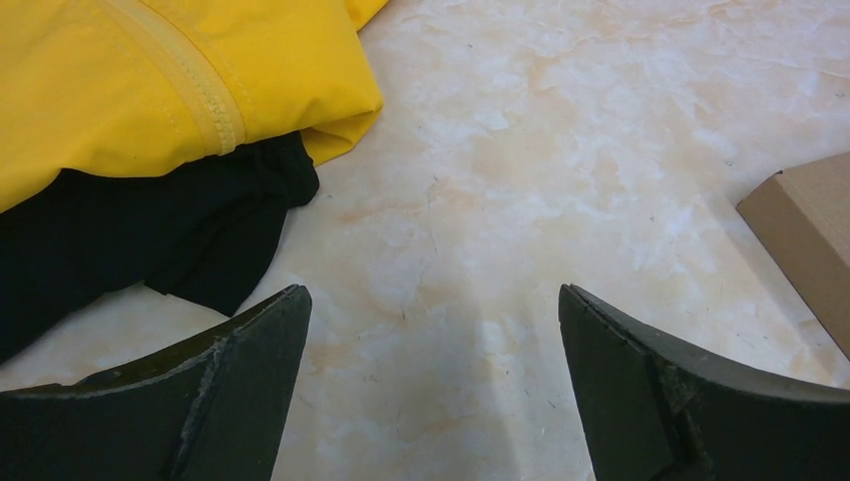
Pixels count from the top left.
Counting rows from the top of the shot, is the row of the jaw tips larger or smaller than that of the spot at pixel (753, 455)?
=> smaller
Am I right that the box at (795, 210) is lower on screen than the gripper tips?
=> no
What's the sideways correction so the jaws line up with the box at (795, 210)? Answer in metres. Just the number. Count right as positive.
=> +0.166
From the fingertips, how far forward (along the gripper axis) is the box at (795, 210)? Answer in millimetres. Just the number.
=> 55
